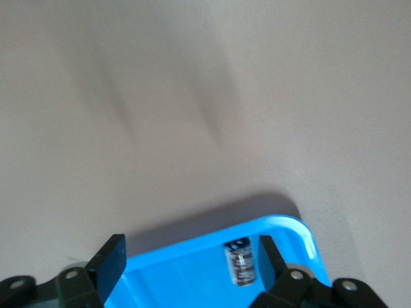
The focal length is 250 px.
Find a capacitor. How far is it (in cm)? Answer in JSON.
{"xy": [239, 261], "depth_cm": 26.3}
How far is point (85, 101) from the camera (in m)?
0.268
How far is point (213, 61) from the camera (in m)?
0.243
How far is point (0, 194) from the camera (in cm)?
31.1
